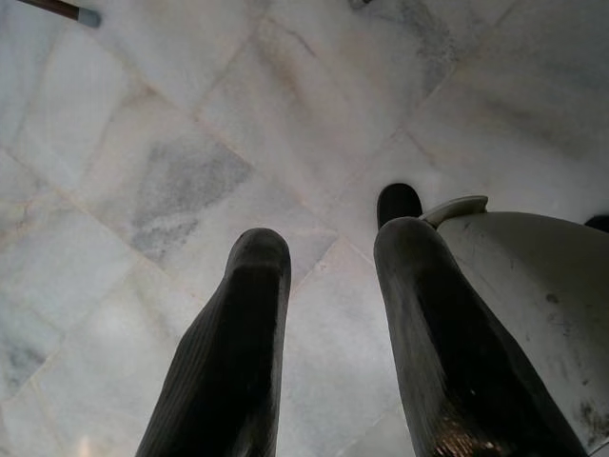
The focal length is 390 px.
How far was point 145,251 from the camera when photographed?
678 millimetres

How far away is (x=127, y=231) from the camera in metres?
0.68

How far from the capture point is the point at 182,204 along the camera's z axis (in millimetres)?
658

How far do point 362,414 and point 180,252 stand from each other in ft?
1.37

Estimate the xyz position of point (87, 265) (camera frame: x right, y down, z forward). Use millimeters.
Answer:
(-400, 68, 696)

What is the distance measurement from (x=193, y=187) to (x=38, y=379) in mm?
492

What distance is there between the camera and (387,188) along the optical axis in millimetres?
612

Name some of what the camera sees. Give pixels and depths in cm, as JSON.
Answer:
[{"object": "pale floor tiles", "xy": [171, 143], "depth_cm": 64.6}]

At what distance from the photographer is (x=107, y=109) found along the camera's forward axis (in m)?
0.65

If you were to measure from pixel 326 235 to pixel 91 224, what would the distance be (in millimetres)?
419

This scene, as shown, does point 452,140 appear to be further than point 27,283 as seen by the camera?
No

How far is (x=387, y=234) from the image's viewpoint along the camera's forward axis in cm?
10.5

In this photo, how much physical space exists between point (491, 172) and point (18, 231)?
82.6 centimetres

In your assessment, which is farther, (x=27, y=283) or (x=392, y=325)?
(x=27, y=283)

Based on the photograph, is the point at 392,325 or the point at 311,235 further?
the point at 311,235

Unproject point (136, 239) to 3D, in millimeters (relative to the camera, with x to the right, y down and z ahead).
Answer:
(-301, 21, 677)

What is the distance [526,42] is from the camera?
1.845ft

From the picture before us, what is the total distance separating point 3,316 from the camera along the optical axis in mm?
730
